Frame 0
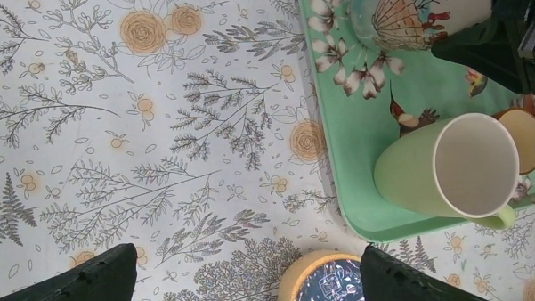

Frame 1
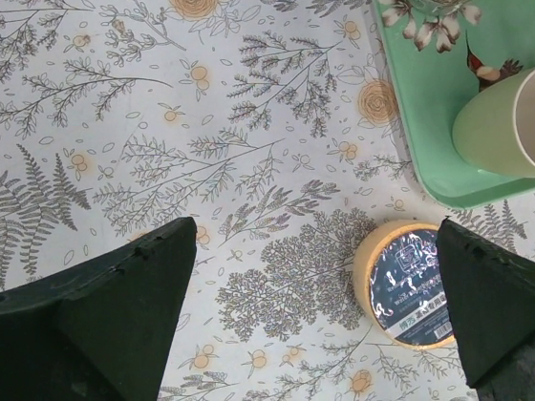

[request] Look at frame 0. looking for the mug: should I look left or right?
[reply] right
